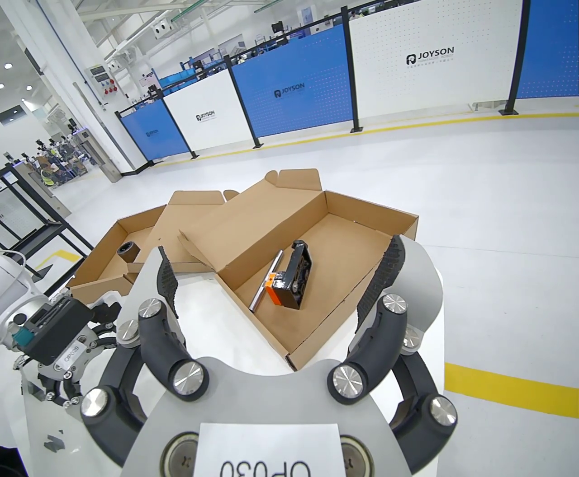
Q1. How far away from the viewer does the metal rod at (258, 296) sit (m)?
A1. 0.416 m.

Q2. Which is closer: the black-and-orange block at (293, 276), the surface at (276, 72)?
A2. The black-and-orange block at (293, 276).

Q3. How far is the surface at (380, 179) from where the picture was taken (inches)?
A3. 66.4 in.

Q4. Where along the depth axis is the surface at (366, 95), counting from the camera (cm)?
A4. 222.8 cm.

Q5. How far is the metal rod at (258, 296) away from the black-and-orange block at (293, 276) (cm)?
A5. 9.6 cm.

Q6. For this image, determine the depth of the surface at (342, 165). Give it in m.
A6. 2.010 m.

